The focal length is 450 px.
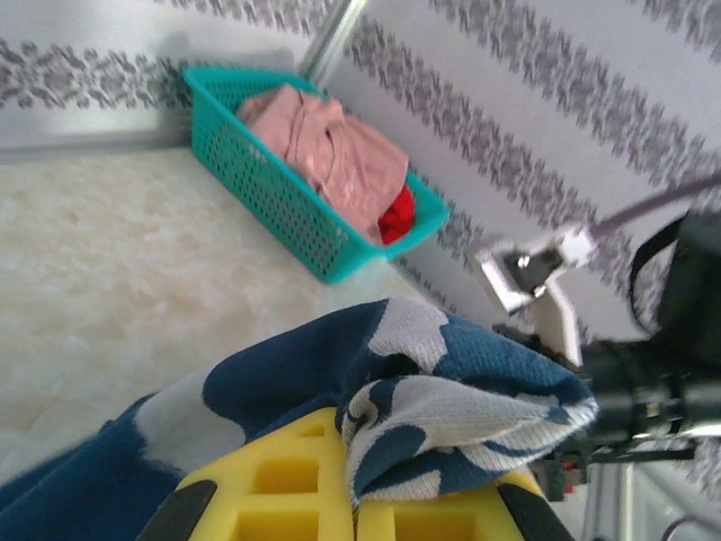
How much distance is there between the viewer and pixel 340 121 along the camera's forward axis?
26.38 inches

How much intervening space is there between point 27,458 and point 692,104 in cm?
73.4

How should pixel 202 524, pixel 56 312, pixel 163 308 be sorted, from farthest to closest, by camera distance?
pixel 163 308 → pixel 56 312 → pixel 202 524

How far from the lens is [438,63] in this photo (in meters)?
0.657

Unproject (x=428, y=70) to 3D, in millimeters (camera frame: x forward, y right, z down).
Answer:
(666, 114, -308)

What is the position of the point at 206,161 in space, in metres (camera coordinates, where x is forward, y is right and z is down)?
(0.598, -0.198, -0.152)

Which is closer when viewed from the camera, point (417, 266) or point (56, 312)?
point (56, 312)

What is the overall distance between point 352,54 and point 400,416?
0.759 meters

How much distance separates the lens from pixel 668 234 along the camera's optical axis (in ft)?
0.821

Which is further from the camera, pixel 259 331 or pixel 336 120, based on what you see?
pixel 336 120

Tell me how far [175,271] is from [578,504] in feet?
1.809

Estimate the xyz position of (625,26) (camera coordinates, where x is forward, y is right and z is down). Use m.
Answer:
(0.530, 0.330, -0.300)

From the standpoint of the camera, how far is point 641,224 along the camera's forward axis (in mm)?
584

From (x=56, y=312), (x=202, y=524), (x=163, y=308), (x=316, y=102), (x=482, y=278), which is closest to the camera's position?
(x=202, y=524)

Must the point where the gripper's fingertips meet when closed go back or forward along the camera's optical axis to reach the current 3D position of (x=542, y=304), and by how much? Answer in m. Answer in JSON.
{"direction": "forward", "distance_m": 0.146}

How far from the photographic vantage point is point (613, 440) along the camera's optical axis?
233 mm

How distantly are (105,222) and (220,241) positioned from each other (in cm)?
12.2

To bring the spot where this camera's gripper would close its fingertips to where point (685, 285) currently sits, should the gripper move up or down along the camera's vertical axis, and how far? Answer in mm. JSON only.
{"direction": "up", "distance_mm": 29}

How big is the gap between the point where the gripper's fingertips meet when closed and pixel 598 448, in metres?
0.205

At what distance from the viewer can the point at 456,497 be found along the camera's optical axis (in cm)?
6.0

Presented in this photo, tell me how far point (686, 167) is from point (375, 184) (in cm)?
40.4

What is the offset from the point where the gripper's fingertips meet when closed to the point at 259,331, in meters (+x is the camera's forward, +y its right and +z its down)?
(0.370, -0.098, 0.026)

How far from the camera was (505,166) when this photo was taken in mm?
651

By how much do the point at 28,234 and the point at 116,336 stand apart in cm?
12.9

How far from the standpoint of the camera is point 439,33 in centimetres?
64.3

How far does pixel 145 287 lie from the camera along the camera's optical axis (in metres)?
0.426

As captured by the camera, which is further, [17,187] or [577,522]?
[577,522]
